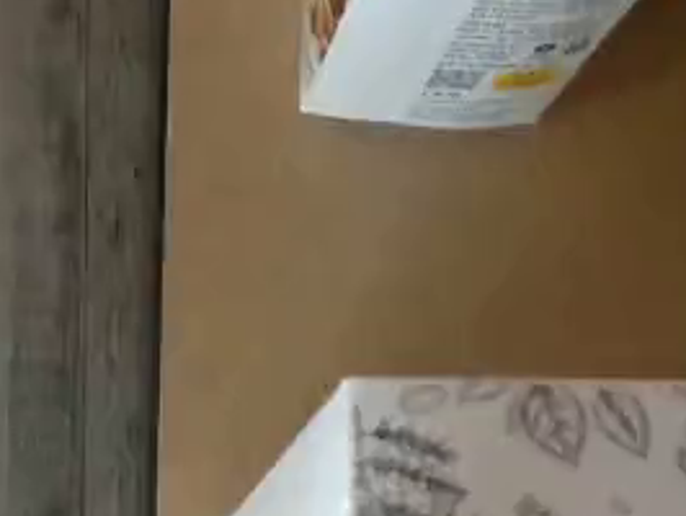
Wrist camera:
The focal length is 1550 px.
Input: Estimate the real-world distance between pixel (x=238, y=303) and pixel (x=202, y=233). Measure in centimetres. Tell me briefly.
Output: About 1.9 centimetres, straight-line.
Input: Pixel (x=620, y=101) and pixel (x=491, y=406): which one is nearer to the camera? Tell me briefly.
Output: Pixel (x=491, y=406) is nearer.
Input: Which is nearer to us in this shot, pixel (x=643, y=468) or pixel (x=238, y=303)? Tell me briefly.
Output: Pixel (x=643, y=468) is nearer the lens.
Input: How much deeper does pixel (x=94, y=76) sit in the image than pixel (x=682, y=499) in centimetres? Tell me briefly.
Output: Pixel (x=94, y=76) is farther by 27.5 centimetres.
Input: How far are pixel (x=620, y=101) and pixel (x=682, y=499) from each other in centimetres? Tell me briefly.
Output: 22.5 centimetres or so.
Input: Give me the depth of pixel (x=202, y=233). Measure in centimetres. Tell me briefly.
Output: The camera is 36.5 centimetres from pixel (x=202, y=233).
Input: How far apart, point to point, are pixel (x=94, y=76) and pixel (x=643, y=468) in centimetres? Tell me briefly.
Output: My estimate is 30.4 centimetres.
